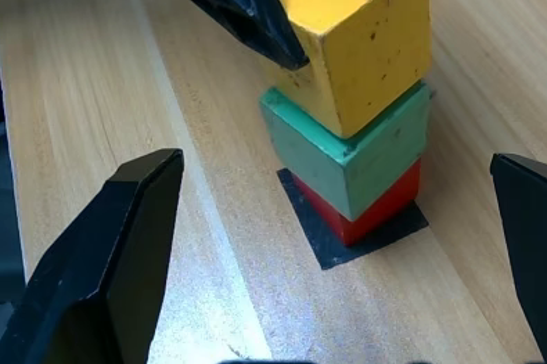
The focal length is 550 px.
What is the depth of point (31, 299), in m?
0.08
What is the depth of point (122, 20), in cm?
32.5
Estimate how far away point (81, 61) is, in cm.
31.1
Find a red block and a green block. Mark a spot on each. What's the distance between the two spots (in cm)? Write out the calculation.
Red block: pixel (402, 193), depth ≈ 22.2 cm
Green block: pixel (349, 170), depth ≈ 17.1 cm
Difference in the image plane ≈ 2.9 cm
Depth difference = 22.2 − 17.1 = 5.1 cm
Total distance = √(difference in the image plane² + depth difference²) = √(2.9² + 5.1²) = 5.9 cm
